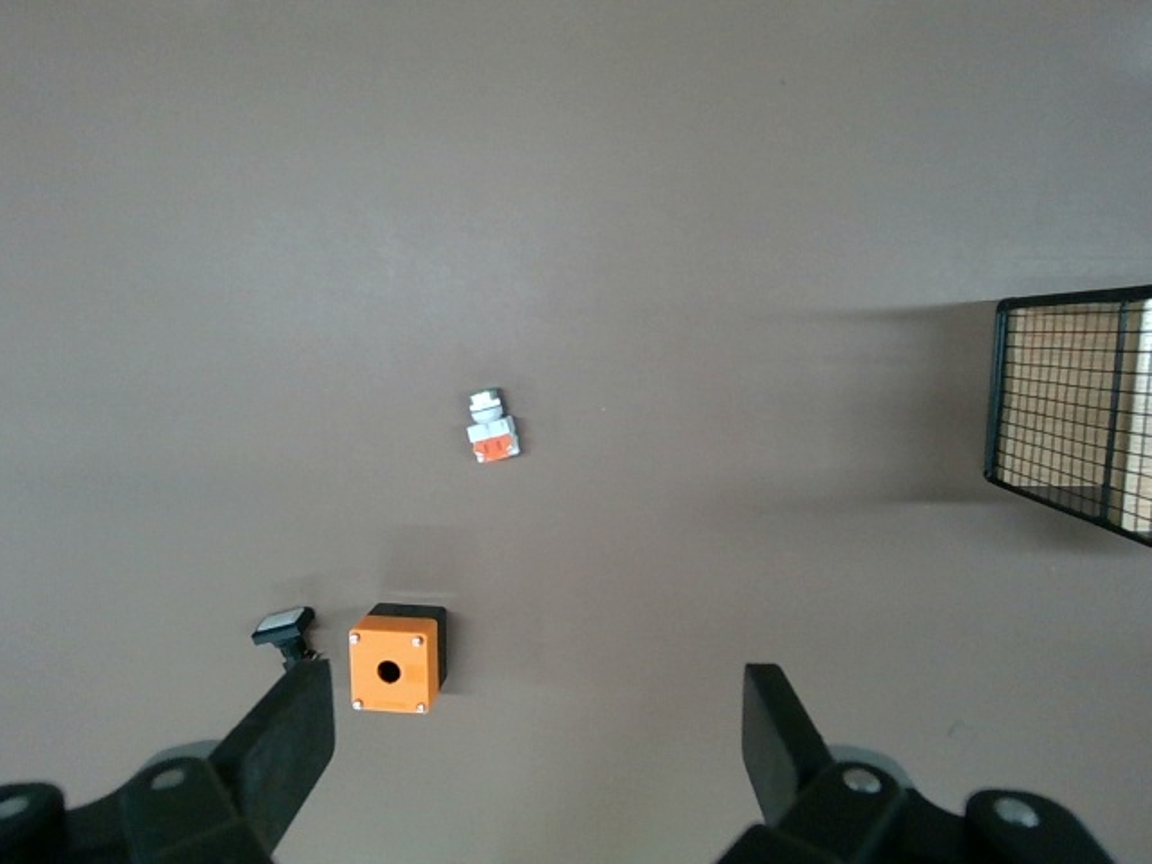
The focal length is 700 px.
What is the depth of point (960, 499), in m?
0.617
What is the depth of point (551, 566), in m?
0.658
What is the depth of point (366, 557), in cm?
67.2
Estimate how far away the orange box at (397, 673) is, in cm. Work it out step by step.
Physical size ~ 9.5 cm
Opposite edges: (397, 605), (397, 711)
Apparent size = 711 - 605 = 106 px
Depth = focal length * physical size / apparent size = 700 * 9.5 / 106 = 62.7 cm
